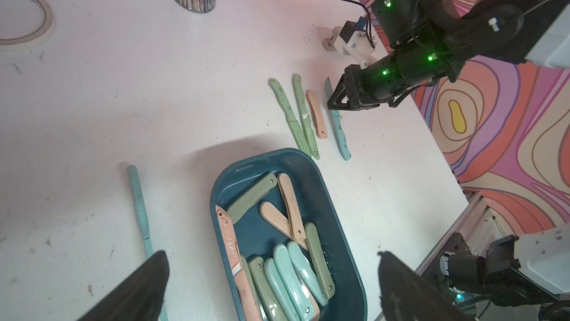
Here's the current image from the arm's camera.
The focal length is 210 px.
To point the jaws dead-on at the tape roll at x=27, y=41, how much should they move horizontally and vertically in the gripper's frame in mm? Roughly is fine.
Left by 297 mm, up by 76 mm
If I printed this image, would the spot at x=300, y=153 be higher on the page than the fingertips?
Yes
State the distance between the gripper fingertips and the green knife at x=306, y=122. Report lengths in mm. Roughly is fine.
330 mm
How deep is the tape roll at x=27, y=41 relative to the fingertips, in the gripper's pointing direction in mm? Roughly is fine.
220 mm
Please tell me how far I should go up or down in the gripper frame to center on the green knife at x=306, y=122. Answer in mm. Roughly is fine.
Down by 61 mm
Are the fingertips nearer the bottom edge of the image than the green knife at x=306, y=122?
Yes
